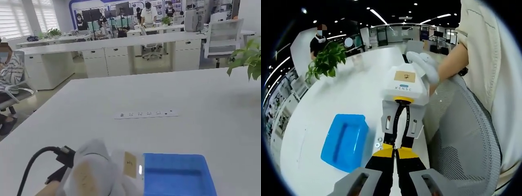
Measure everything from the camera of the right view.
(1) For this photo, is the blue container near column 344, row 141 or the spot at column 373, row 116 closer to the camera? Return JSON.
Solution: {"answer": "blue container near column 344, row 141"}
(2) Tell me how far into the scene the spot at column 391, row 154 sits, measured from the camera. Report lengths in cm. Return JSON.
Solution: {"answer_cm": 8.9}
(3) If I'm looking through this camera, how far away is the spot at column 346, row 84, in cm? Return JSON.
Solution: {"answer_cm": 48.8}
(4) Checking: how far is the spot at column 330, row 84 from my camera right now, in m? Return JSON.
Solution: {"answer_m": 0.550}
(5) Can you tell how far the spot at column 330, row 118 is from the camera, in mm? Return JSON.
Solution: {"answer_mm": 306}
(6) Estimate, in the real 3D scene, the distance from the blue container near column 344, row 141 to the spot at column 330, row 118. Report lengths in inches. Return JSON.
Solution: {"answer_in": 6.4}
